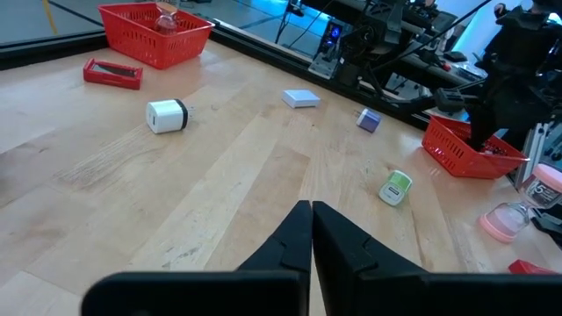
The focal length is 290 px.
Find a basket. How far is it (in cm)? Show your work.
Pixel: (471, 163)
Opposite edges: (426, 132), (509, 172)
Apparent size = √((509 - 426)² + (172 - 132)²) = 92 px
Physical size ≈ 15.1 cm
Depth = focal length · physical size / apparent size = 290 · 15.1 / 92 = 47.6 cm
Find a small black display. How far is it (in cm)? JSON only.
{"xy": [102, 68], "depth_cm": 35.2}
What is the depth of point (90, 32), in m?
0.404
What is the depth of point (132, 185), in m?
0.241
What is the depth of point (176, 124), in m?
0.310
